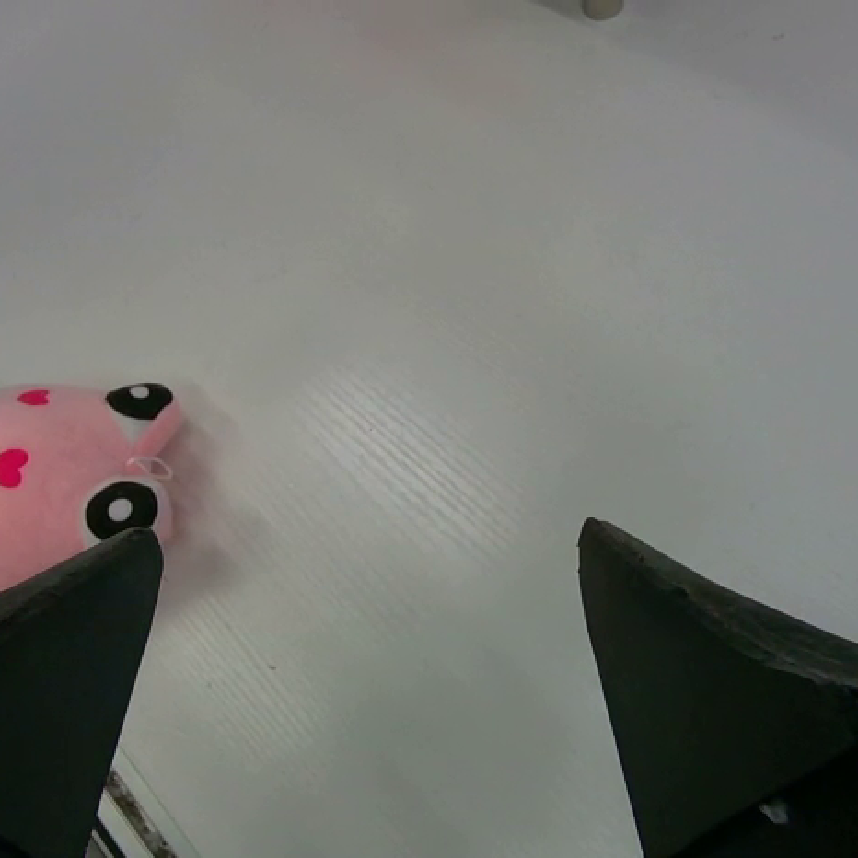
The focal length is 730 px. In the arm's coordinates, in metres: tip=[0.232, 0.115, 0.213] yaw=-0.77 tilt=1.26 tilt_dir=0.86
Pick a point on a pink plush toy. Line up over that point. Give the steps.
Pink plush toy: pixel (39, 474)
Going straight down, the gripper lands at: (456, 649)
Error right in the picture ≈ -0.162 m
Error up in the picture ≈ 0.065 m
Picture right, in the arm's axes = (cos(yaw), sin(yaw)) = (cos(-0.77), sin(-0.77)) = (0.718, -0.696)
Picture up, in the arm's axes = (-sin(yaw), cos(yaw)) = (0.696, 0.718)
Move = error right × picture right + error up × picture up = -0.162 × (0.718, -0.696) + 0.065 × (0.696, 0.718) = (-0.071, 0.159) m
Target = tip + move = (0.232, 0.115) + (-0.071, 0.159) = (0.161, 0.274) m
Distance to move = √((-0.071)² + 0.159²) = 0.174 m
Lined up already (within 0.02 m)? 0.174 ≥ 0.02, so no
